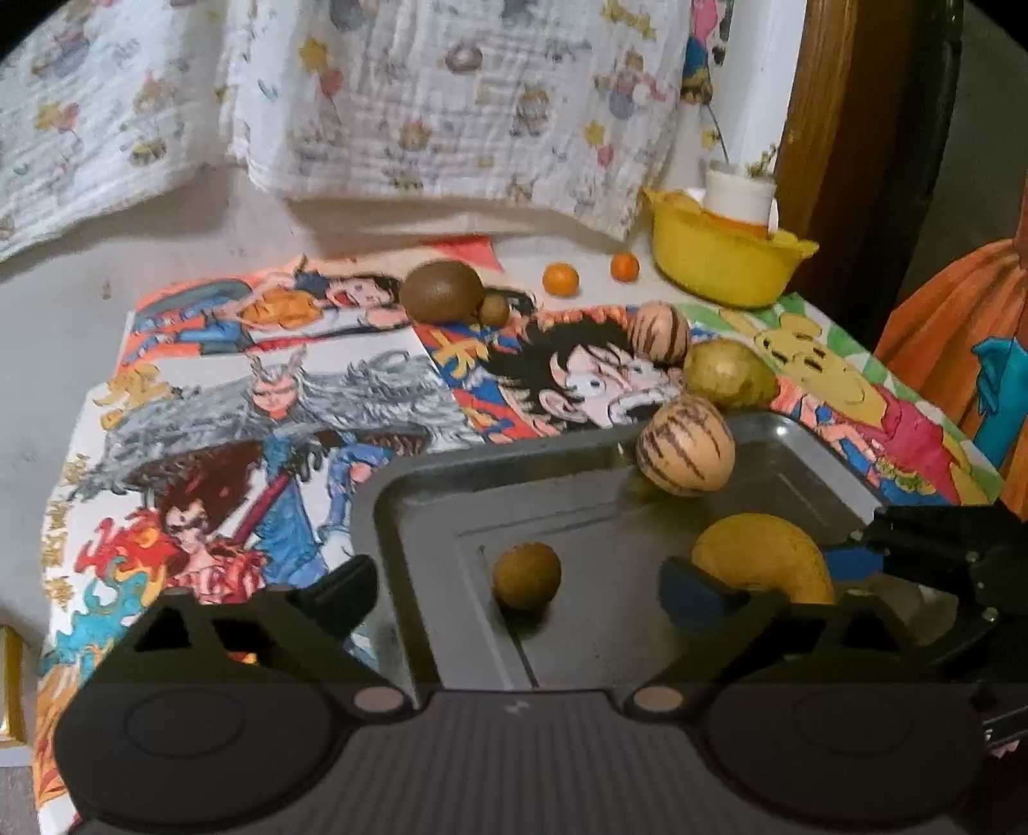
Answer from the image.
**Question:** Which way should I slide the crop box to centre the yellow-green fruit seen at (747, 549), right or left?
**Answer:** right

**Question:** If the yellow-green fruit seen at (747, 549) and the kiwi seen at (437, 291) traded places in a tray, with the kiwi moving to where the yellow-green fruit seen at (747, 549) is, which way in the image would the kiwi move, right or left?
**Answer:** right

